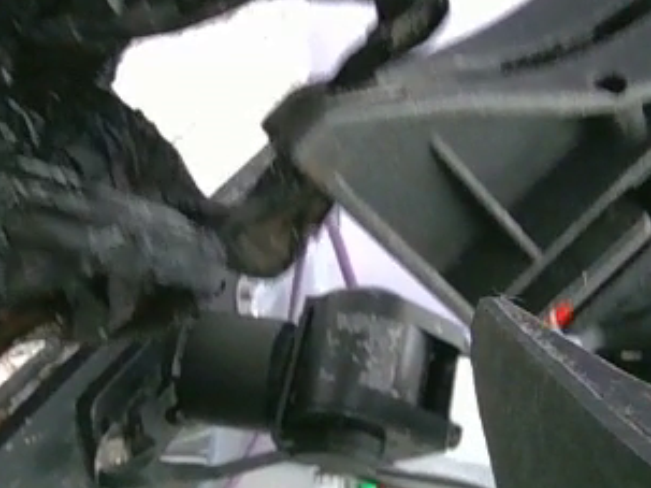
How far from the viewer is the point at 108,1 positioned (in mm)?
170

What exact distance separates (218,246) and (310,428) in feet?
0.90

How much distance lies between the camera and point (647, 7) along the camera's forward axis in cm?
23.7

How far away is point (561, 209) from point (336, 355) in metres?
0.23

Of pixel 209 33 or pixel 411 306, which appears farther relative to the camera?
pixel 209 33

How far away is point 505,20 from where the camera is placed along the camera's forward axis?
23.1 cm

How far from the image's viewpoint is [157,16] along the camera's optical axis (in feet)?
0.56

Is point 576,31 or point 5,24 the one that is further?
point 576,31

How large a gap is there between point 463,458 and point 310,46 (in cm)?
36.8

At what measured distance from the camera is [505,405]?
12.9 cm

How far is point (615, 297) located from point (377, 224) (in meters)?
0.07

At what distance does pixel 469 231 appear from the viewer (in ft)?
0.75

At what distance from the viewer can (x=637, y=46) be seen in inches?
8.80

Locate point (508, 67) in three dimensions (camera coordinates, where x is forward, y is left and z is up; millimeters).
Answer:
(214, -41, 40)

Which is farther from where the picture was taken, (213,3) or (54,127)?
(54,127)

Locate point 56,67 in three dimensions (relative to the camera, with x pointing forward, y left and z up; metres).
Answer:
(0.184, 0.055, 0.036)

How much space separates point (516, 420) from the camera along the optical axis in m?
0.12

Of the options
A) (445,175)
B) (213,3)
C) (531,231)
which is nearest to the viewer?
(213,3)

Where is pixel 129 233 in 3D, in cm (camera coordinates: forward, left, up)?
(16.9, 3.6, 0.2)

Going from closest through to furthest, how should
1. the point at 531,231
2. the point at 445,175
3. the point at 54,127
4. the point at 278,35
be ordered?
the point at 54,127
the point at 445,175
the point at 531,231
the point at 278,35

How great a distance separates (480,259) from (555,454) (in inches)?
4.94

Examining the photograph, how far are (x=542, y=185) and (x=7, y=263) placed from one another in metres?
0.13

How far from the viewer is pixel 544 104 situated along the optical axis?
20.8 centimetres
